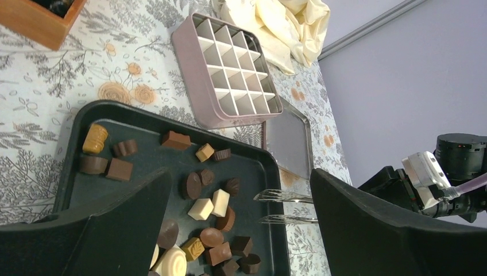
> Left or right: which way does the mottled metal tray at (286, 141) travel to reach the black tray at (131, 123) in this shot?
Left
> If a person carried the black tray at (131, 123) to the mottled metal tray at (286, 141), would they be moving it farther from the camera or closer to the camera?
Farther
